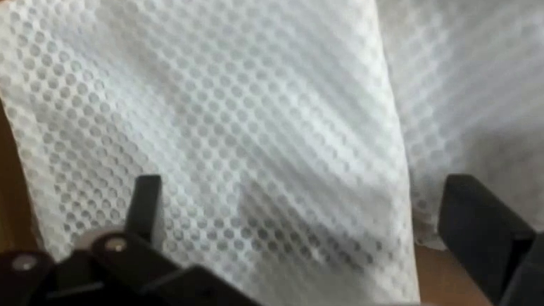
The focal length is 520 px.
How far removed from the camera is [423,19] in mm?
183

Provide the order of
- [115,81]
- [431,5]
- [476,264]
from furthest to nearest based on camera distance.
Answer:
[115,81] > [431,5] > [476,264]

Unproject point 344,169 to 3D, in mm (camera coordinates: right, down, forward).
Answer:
(26, 6, 192)

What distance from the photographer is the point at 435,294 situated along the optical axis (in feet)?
0.83

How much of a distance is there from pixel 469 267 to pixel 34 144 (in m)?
0.17

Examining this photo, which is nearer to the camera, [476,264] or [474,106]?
[476,264]

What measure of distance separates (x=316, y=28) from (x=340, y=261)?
0.09 metres

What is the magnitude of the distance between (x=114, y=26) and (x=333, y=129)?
0.09m

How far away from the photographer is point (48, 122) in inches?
8.38

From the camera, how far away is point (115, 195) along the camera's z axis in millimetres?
224

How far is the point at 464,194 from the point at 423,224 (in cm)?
7.0

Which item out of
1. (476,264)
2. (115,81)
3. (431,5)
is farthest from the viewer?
(115,81)

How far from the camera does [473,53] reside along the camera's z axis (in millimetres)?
178

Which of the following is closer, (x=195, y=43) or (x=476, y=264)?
(x=476, y=264)

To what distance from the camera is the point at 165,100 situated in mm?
203

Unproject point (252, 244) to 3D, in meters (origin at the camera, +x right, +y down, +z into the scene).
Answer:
(-0.008, 0.038, 0.214)

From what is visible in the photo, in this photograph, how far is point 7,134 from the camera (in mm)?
243

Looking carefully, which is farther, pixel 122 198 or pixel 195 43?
pixel 122 198

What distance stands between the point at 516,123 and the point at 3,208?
0.24 m

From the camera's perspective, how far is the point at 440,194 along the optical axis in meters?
0.20

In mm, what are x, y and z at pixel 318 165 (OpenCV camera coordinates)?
(17, 5, 193)

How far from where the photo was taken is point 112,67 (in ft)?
0.67

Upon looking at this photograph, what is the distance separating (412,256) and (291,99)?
75mm
